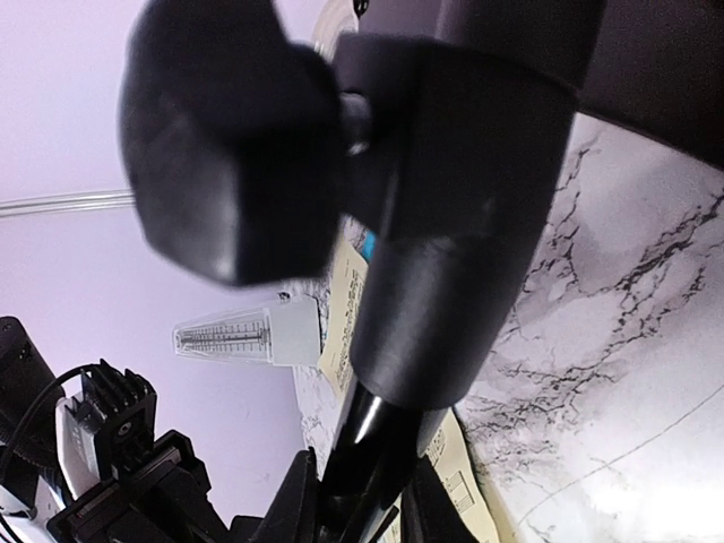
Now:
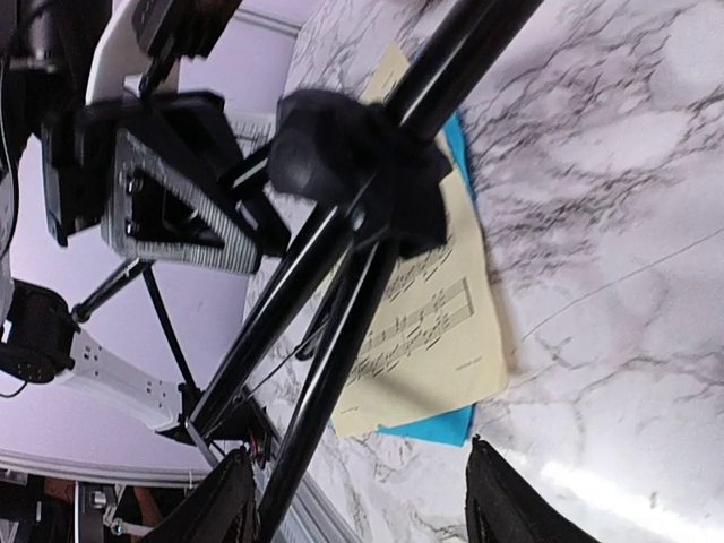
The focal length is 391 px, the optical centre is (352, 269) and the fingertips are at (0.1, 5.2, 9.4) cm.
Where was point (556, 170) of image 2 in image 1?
[507, 368]
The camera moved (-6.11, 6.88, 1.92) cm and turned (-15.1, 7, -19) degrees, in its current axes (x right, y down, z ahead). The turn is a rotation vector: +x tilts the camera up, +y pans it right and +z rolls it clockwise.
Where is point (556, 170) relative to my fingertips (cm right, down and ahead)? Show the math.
Same point in image 1: (507, 368)
Lens distortion: too large to triangulate
Depth by eye: about 17.4 cm
Right of the camera: about 10.2 cm
Down from the camera: about -5.0 cm
Offset = (right, down, depth) - fingertips = (10.2, -5.0, 17.4) - (0.1, 5.2, 9.4) = (10.1, -10.2, 8.0) cm
Between the fingers? no
